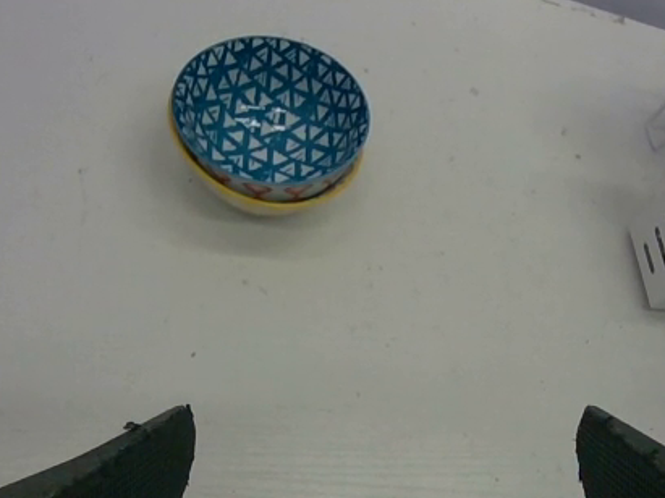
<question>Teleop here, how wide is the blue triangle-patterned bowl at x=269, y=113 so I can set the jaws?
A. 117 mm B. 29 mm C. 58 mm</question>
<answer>A</answer>
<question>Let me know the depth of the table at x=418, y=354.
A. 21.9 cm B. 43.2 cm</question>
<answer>B</answer>
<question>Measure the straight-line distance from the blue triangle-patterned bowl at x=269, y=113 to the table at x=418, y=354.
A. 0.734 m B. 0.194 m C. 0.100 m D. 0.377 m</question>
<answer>B</answer>
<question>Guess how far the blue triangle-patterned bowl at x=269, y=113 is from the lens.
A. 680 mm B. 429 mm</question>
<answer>B</answer>
